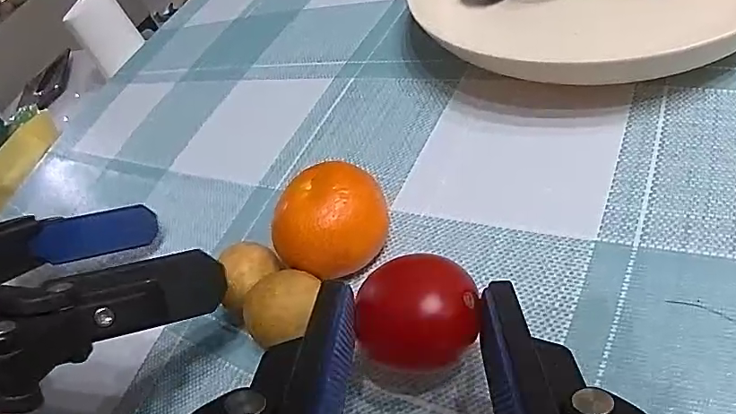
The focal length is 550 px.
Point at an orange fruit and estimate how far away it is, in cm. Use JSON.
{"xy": [332, 215], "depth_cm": 17.0}
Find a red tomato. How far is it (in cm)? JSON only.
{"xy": [416, 312], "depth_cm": 12.2}
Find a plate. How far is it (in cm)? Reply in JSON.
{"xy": [601, 29], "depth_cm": 22.5}
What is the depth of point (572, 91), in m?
0.209
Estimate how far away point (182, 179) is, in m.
0.270
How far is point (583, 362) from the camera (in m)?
0.137
